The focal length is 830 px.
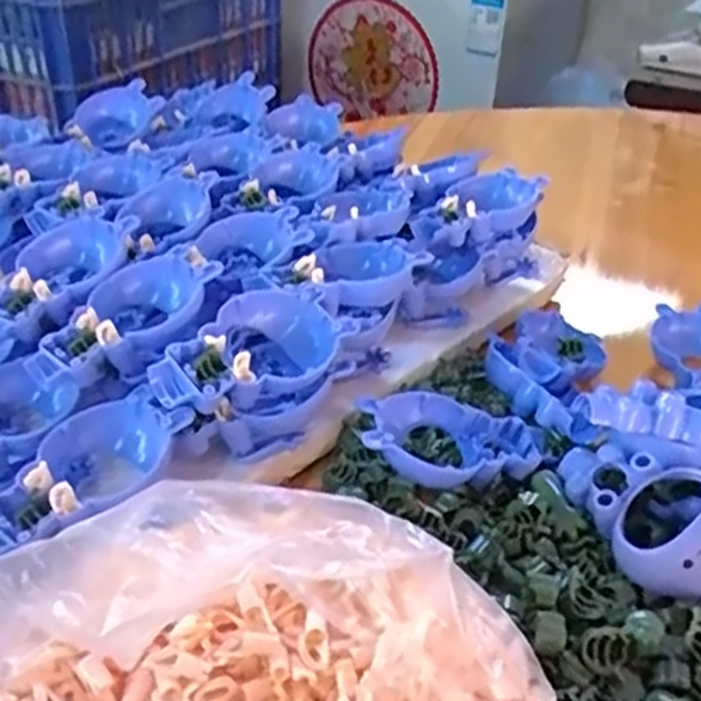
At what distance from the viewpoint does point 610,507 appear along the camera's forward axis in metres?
0.380

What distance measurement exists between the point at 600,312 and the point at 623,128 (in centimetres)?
42.0

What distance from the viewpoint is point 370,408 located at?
42.1cm

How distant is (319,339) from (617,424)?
15.3 cm

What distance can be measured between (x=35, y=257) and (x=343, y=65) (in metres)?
1.500

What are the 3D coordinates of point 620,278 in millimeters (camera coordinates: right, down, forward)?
(219, -58, 674)

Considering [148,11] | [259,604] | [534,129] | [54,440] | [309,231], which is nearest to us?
[259,604]

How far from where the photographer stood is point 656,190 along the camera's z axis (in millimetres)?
815

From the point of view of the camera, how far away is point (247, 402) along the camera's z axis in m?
0.395

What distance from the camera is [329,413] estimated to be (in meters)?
0.450

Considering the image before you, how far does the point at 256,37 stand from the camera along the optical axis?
1672mm

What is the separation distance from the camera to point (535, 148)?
89.7 centimetres

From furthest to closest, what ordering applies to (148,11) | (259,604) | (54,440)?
(148,11) > (54,440) > (259,604)

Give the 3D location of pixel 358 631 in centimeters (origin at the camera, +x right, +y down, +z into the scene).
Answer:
(0.3, 10.7, 31.5)

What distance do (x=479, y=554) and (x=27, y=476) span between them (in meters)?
0.205

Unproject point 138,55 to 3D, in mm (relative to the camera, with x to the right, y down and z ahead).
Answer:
(-350, -487, 1364)

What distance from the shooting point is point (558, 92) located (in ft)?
6.074

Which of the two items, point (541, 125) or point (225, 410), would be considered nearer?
point (225, 410)

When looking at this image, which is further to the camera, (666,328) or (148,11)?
(148,11)

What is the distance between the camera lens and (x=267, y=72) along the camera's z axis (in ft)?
5.754

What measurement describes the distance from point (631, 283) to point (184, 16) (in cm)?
108.7

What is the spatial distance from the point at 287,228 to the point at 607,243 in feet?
1.131
